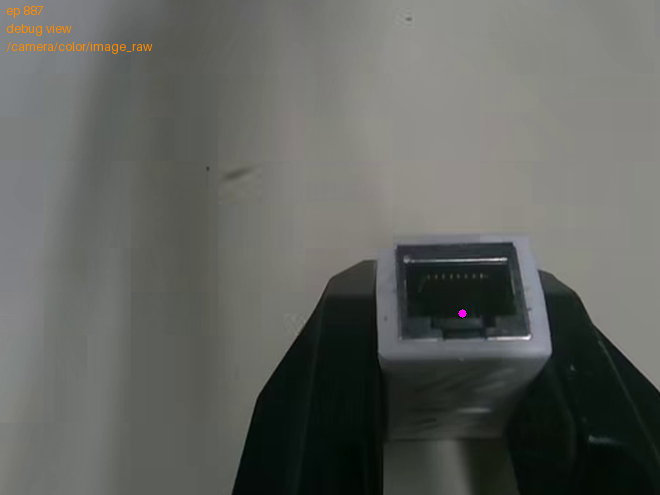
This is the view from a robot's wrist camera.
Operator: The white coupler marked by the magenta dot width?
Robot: 2.1cm
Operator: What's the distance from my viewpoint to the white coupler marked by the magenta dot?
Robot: 7.0cm
